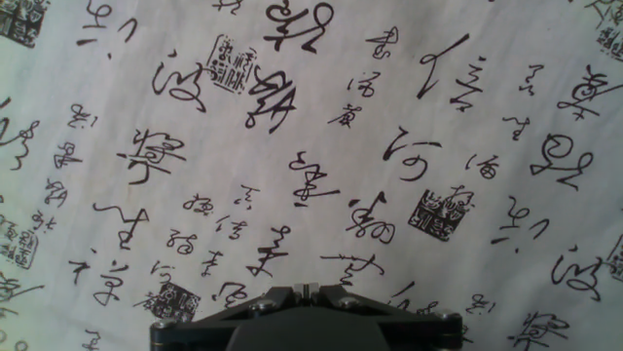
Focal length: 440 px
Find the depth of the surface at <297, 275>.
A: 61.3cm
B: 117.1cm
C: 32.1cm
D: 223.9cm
C

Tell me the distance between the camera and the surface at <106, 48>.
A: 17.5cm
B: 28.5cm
B

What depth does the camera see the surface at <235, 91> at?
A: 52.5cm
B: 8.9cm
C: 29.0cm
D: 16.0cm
C

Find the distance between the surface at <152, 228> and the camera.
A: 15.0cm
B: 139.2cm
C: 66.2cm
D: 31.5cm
D

